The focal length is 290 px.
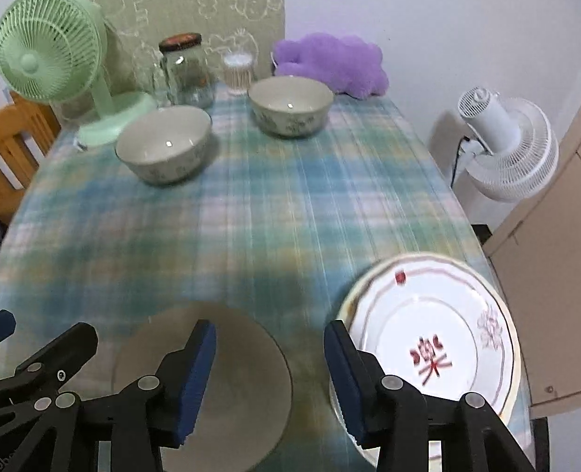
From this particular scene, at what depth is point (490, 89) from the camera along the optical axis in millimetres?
588

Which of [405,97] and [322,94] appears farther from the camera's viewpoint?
[405,97]

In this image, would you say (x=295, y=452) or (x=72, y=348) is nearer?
(x=72, y=348)

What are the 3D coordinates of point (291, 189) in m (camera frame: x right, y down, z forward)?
(0.002, -0.058, 0.360)

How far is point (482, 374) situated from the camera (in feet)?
0.672

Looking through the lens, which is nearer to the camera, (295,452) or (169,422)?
(169,422)

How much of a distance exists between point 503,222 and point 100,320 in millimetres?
1479

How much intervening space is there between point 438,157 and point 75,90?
3.077 feet

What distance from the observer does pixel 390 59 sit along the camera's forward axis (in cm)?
54.0

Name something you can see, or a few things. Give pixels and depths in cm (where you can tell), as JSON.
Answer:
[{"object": "plain grey plate", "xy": [243, 383], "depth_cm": 16.6}, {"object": "white floor fan", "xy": [510, 149]}, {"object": "purple plush toy", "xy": [331, 62], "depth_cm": 46.0}, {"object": "counter", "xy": [251, 233], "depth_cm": 31.9}]

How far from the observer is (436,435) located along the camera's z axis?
62 millimetres

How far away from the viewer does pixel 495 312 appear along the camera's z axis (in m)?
0.225

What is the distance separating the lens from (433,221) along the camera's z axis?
0.346 meters

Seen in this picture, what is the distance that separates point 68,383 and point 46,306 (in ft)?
0.339

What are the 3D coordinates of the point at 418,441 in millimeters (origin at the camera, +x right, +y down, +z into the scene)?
(32, 48, 51)

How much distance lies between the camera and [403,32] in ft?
1.577

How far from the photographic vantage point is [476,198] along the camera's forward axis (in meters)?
1.016

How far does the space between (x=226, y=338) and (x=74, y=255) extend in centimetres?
25.6
